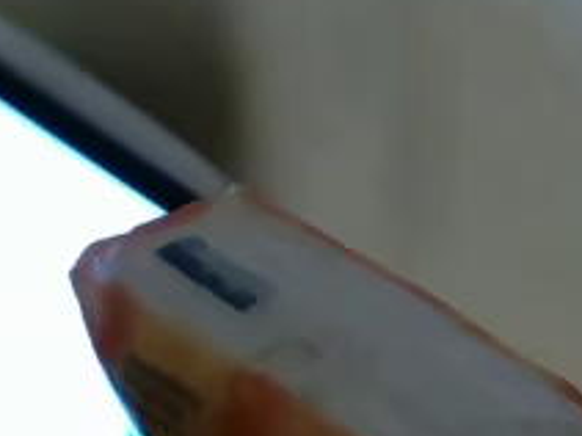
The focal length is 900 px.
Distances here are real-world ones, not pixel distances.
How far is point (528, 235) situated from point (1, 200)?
138 mm

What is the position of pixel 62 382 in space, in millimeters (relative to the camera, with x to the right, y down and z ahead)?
(-38, 28, 150)

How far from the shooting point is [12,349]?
0.15 m

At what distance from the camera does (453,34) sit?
18.9 centimetres

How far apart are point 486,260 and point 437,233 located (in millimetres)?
16

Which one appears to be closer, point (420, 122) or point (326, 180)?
point (420, 122)

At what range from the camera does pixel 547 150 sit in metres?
0.21

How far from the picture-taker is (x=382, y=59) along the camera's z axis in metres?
0.20

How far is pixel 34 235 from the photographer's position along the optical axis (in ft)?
0.50

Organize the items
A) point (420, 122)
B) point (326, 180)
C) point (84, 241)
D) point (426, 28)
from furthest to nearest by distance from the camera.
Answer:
point (326, 180) → point (420, 122) → point (426, 28) → point (84, 241)

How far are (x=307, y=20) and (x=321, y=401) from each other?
0.456 feet

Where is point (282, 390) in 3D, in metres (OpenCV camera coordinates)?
(-0.001, 0.014, 0.073)

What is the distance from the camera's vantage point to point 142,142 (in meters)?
0.17

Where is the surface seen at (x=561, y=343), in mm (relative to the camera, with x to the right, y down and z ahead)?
(83, 38, 268)

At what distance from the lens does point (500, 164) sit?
8.45 inches

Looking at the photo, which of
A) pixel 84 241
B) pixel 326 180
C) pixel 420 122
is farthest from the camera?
pixel 326 180

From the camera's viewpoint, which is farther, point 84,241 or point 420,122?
point 420,122

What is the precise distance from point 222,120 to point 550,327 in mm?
115

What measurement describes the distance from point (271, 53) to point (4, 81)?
0.234 ft

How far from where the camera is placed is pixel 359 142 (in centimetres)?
22.4

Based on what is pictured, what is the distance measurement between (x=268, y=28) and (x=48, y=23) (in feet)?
0.19

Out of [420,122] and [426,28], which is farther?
[420,122]

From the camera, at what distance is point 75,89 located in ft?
0.54
